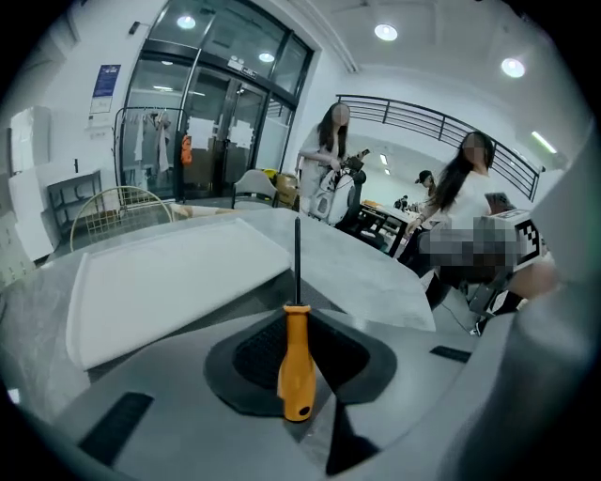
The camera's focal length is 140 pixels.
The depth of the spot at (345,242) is 0.455 meters.
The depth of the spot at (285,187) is 3.172 meters.
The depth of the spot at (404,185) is 5.814 meters.
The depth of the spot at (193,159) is 1.951 meters.
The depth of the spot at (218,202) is 2.504 meters.
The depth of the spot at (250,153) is 2.746 meters.
